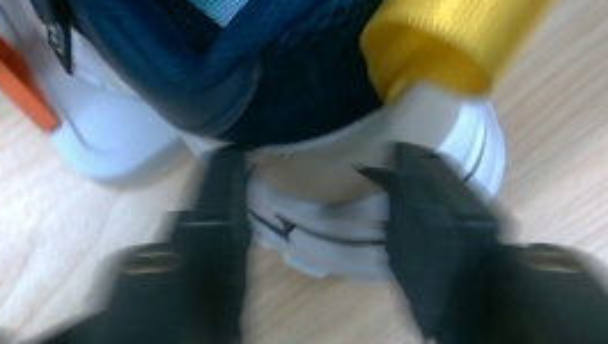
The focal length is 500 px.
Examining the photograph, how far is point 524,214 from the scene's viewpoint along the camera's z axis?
0.17 meters

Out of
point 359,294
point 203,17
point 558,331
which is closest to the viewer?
point 558,331

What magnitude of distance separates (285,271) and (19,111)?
0.413 feet

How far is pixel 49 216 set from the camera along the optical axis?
18.5 cm

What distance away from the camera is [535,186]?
0.572ft

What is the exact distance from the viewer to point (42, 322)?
0.575 ft

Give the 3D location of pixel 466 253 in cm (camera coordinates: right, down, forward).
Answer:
(2.5, 1.3, 7.8)

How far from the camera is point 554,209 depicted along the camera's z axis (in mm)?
172

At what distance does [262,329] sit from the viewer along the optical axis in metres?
0.17

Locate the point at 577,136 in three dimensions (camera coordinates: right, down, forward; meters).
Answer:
(0.095, -0.012, 0.178)

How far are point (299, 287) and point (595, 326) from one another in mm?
118

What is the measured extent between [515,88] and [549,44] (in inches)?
0.84

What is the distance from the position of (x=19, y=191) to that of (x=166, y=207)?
2.36 inches

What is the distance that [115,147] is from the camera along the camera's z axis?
7.13 inches

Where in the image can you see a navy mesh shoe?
[260, 72]

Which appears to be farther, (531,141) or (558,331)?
(531,141)

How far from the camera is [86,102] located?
18.7 centimetres

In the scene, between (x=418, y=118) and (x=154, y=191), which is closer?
(x=418, y=118)
